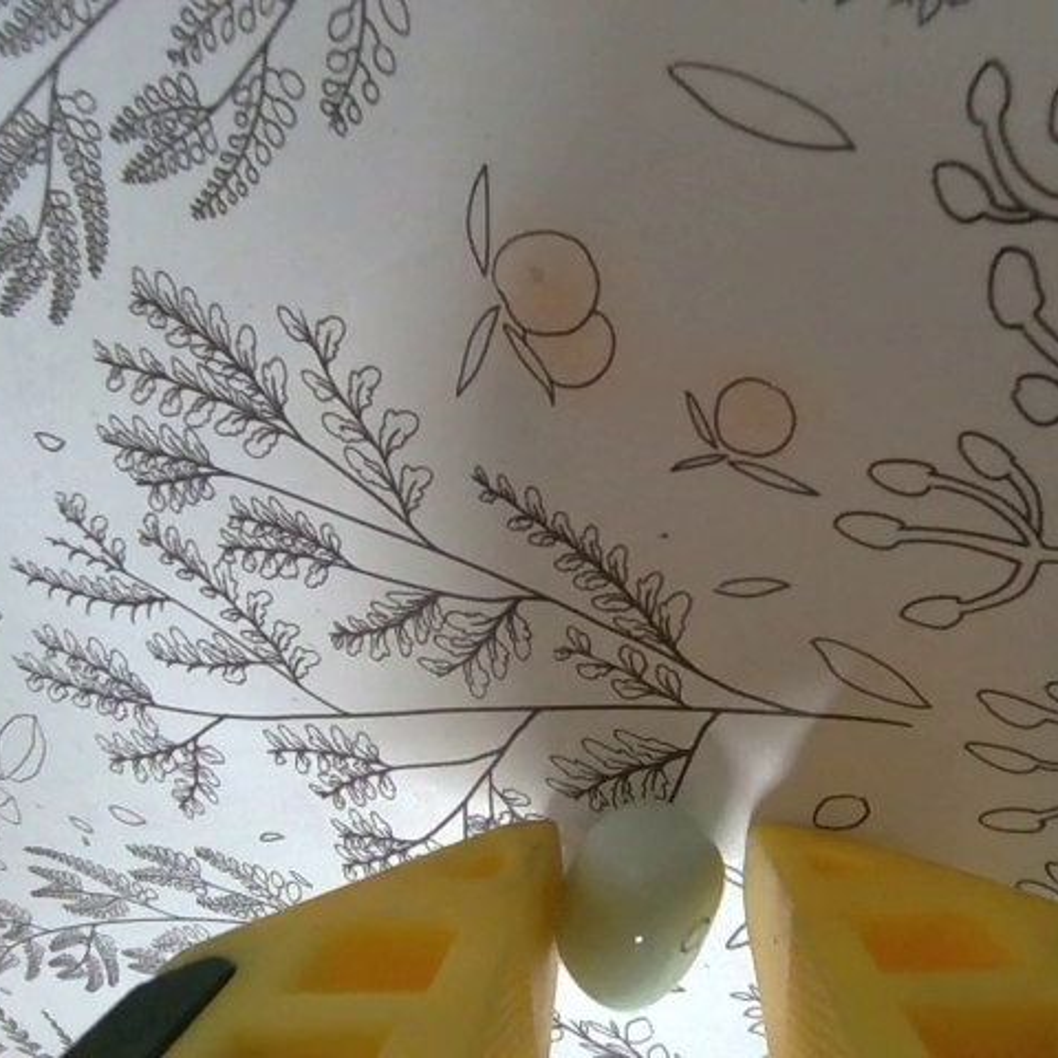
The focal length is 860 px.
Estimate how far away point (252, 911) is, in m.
0.133
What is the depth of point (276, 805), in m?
0.118
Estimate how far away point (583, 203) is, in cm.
6.7
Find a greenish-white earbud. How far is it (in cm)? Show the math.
Position in the image: (640, 913)
Edges: (597, 1002), (676, 805)
Size in the image = sqrt((676 - 597)^2 + (1002 - 805)^2) = 212 px
Actual size ≈ 2.3 cm
Distance = focal length * actual size / size in the image = 860 * 2.3 / 212 = 9.3 cm
